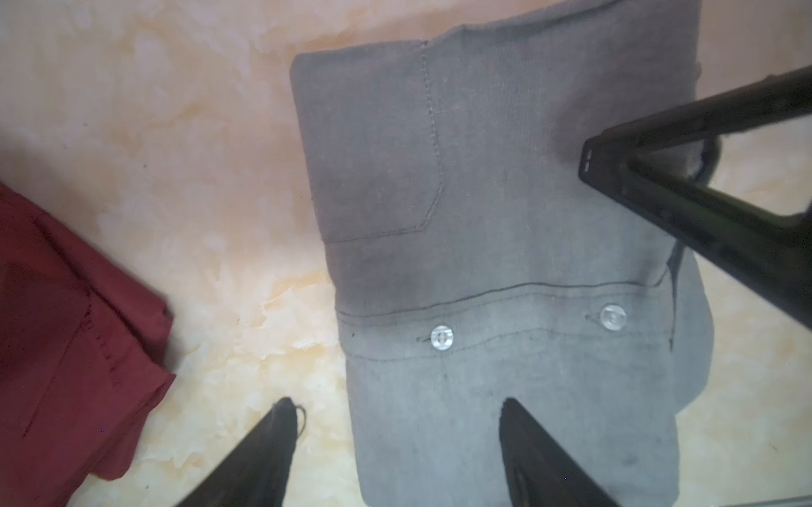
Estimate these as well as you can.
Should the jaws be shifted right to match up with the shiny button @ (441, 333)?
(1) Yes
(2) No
1
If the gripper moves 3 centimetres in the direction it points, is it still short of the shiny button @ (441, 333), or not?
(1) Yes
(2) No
1
